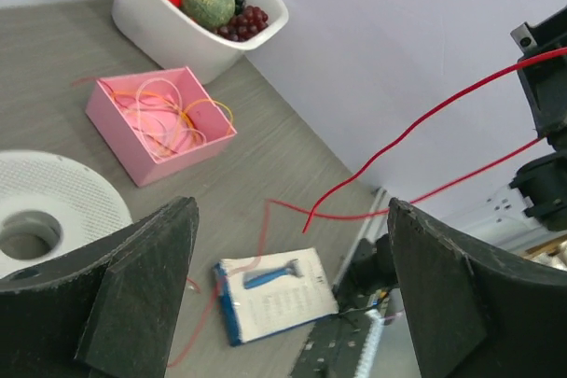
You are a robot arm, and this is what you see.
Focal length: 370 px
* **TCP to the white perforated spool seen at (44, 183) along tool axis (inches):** 6
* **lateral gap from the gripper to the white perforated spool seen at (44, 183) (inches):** 11 left
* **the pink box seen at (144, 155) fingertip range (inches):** 16
